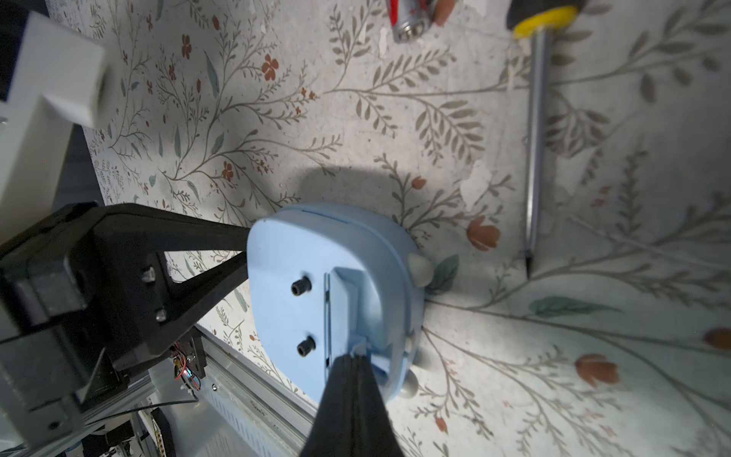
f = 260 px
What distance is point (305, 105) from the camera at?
Roughly 14 centimeters from the viewpoint.
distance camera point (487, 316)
Approximately 11 centimeters.
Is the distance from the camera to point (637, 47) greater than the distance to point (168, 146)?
No
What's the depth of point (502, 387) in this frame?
It's about 11 centimeters away.
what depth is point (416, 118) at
Close to 11 centimeters.
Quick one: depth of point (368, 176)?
It's roughly 13 centimeters from the lens.
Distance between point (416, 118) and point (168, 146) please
That's roughly 27 centimeters.
